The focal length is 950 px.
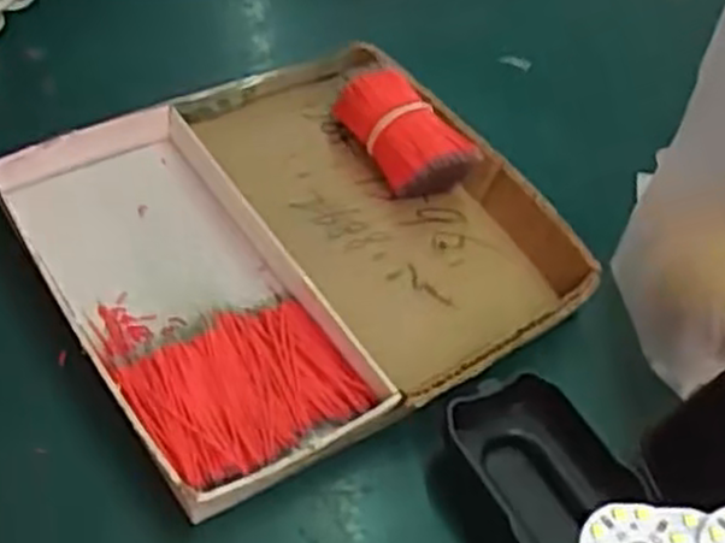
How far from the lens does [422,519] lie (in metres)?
0.375

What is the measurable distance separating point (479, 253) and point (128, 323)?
6.51 inches

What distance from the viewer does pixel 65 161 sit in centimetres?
43.1

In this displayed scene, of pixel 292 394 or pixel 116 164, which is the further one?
pixel 116 164

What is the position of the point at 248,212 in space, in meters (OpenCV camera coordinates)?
(-0.053, -0.027, 0.440)

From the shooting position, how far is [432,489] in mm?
382

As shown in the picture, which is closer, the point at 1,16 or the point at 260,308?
the point at 260,308

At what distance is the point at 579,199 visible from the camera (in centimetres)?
57.3

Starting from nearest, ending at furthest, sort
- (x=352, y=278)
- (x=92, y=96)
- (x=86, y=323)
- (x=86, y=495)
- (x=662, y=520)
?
(x=662, y=520), (x=86, y=495), (x=86, y=323), (x=352, y=278), (x=92, y=96)

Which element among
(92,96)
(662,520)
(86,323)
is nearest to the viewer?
(662,520)

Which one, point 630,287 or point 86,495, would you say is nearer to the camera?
point 86,495

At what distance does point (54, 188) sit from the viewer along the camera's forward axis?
426mm

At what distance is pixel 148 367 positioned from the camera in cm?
36.9

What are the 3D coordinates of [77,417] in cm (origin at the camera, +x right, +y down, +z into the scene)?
(-11.5, 5.9, 37.6)

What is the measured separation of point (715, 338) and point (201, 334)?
206mm

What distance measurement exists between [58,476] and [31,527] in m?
0.024

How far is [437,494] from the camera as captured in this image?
0.382m

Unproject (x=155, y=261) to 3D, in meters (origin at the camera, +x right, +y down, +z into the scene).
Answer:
(-0.092, -0.004, 0.417)

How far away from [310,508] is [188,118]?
0.696 ft

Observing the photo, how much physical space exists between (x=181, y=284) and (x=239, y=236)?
1.50 inches

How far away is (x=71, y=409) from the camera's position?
378mm

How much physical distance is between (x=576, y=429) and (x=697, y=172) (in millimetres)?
111

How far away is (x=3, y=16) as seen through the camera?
0.517 m
